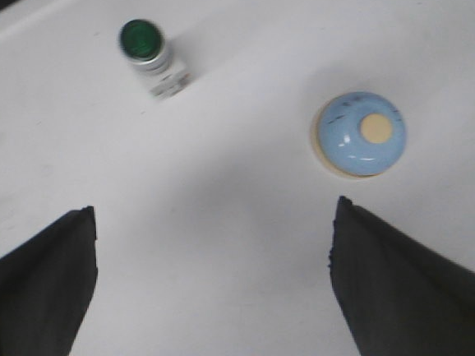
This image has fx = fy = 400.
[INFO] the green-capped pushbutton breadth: 2.5cm
